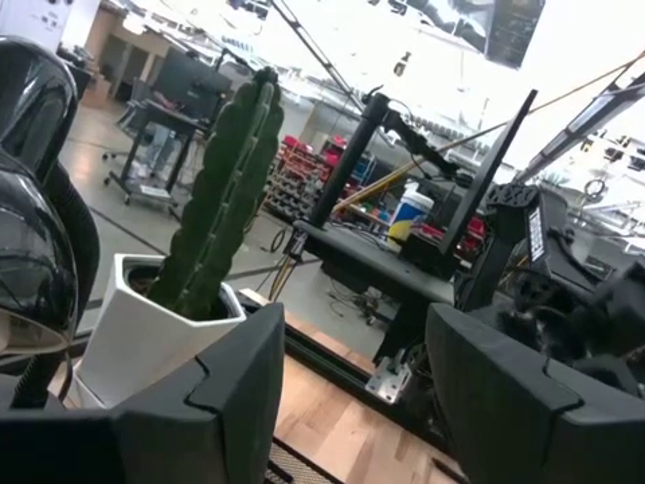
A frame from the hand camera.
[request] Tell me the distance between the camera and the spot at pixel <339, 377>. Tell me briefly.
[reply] Approximately 70.0cm.
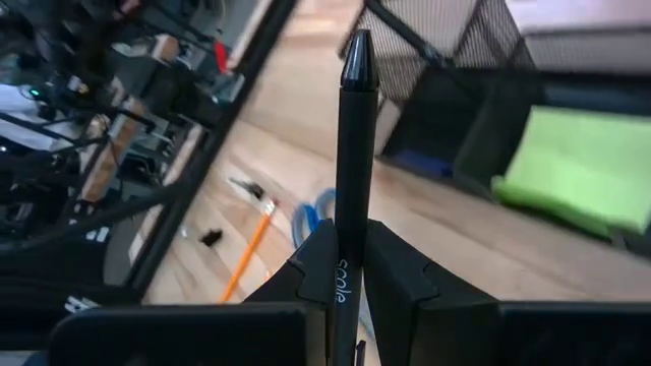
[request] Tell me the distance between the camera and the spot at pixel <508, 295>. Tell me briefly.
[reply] Approximately 20.7cm.
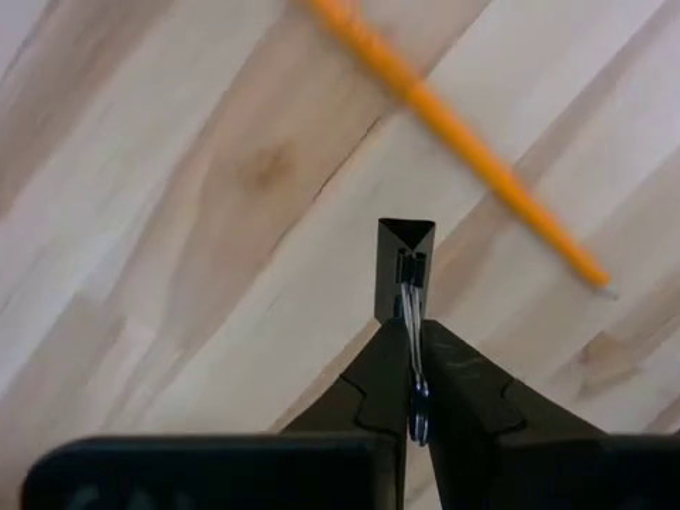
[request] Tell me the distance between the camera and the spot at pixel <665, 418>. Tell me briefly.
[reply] Approximately 17.0cm.
